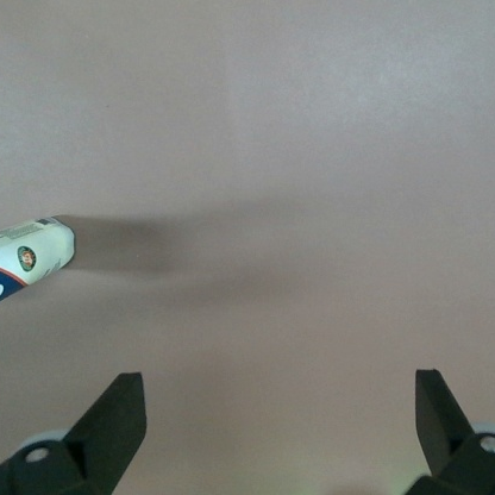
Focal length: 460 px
Is the fingertip distance to the can shorter than 17 cm? Return JSON.

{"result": false}

